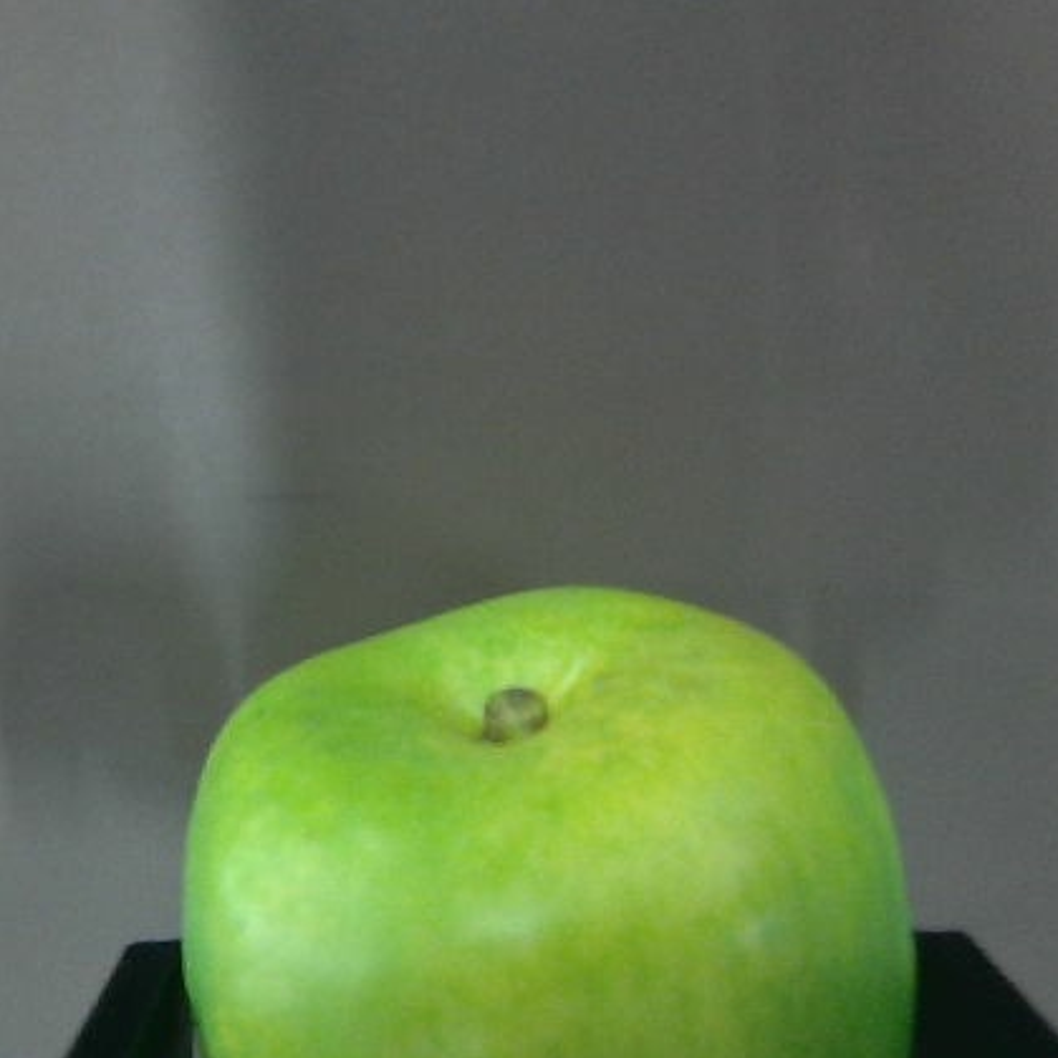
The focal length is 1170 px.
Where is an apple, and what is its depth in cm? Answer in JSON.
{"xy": [546, 867], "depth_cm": 11.6}
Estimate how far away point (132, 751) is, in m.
0.164
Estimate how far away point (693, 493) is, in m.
0.162
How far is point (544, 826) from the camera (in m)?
0.119
